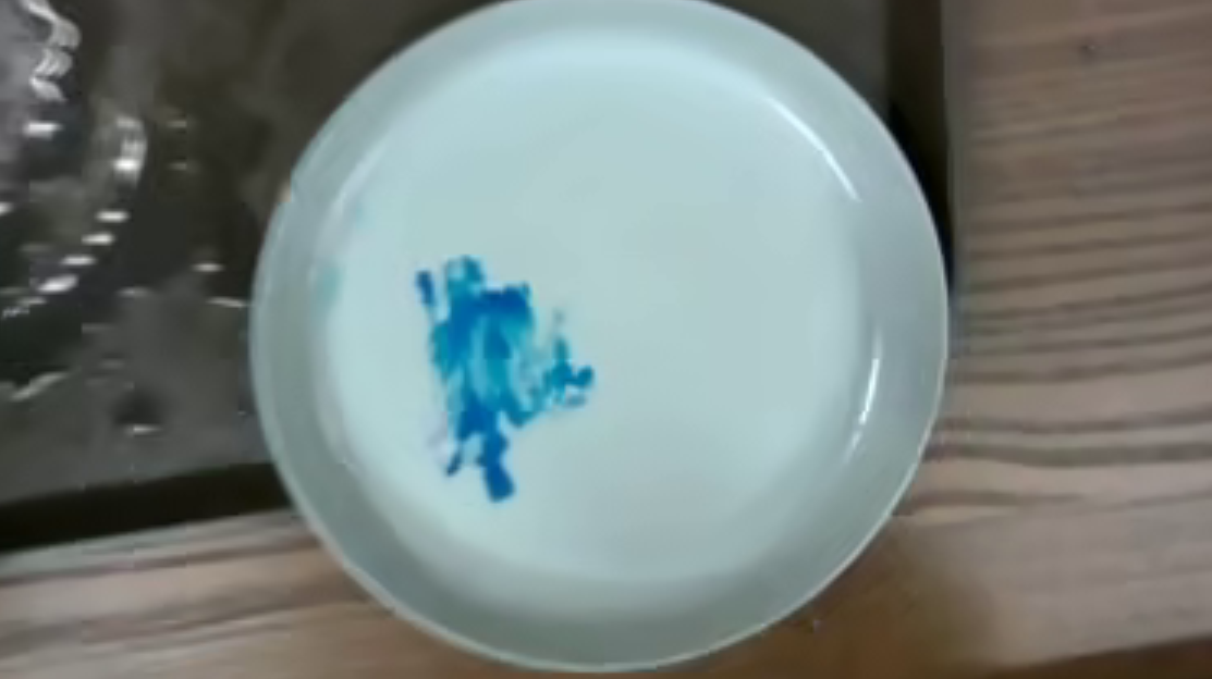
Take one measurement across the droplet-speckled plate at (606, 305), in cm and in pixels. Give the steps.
Real size: about 19.2 cm
Opposite edges: (253, 328), (945, 328)
Apparent size = 945 - 253 = 692 px
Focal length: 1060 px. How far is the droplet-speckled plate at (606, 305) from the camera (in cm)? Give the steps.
Distance from the camera = focal length * real size / apparent size = 1060 * 19.2 / 692 = 29.4 cm
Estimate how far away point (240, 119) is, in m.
0.292
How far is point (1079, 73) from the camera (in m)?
0.291
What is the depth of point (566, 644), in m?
0.319
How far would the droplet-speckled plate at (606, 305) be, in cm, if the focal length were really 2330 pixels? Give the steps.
Distance from the camera = focal length * real size / apparent size = 2330 * 19.2 / 692 = 64.6 cm
